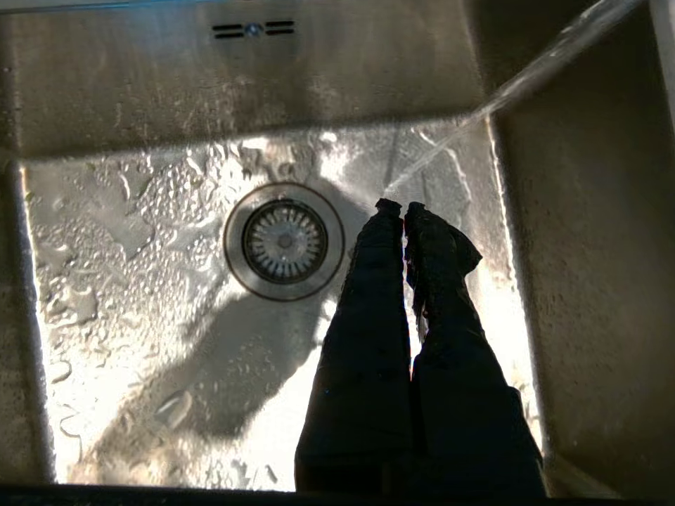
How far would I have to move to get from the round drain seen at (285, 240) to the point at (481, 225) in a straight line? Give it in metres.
0.194 metres

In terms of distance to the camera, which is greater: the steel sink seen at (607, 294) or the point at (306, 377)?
The point at (306, 377)

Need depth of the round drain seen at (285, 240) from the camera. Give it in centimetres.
44.0 centimetres

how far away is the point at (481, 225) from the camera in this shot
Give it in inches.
17.8 inches

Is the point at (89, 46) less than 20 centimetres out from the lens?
No

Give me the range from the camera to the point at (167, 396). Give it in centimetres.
42.2 centimetres

